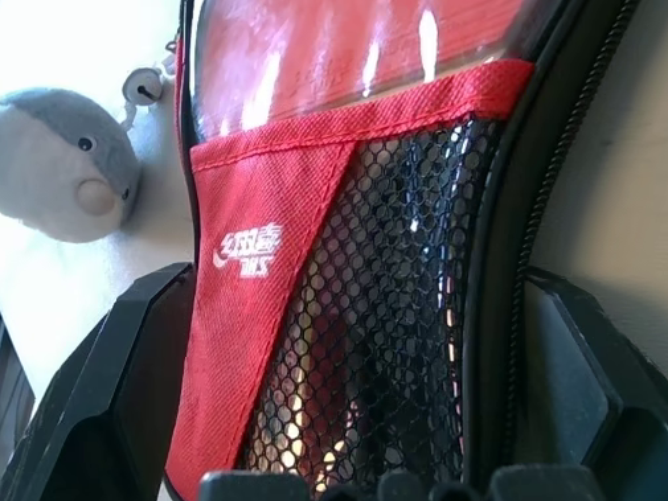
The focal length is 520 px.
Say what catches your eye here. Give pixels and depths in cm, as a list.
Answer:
- pompom (52, 165): 22.7 cm

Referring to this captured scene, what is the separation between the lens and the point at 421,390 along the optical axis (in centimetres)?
11.1

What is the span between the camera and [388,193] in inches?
4.95

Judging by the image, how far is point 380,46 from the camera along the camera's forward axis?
14.6cm

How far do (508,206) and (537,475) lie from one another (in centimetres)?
6.0

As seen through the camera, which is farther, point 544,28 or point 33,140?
point 33,140

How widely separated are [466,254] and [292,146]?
0.067 meters

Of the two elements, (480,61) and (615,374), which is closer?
(615,374)

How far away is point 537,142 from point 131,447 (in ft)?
0.314

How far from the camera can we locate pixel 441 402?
0.108 m

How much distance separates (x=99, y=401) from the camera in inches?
2.91

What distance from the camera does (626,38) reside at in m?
0.116

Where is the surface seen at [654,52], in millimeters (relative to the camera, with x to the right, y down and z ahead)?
(67, -42, 112)

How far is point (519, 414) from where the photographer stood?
4.22 inches

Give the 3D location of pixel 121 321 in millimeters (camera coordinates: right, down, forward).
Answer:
(-38, 13, 90)

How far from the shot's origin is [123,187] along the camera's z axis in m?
0.244

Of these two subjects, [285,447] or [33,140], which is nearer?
[285,447]

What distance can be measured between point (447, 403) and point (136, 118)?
0.791 feet
